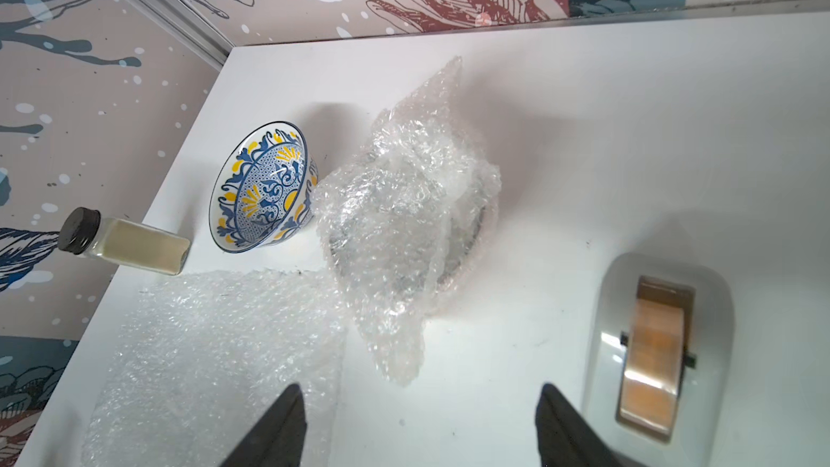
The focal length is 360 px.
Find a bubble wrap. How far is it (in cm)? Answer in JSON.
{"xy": [407, 208], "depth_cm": 22.9}
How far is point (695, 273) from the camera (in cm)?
16.5
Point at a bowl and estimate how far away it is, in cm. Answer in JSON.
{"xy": [260, 204], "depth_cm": 37.4}
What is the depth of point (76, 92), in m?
0.476
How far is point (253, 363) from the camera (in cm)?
32.3
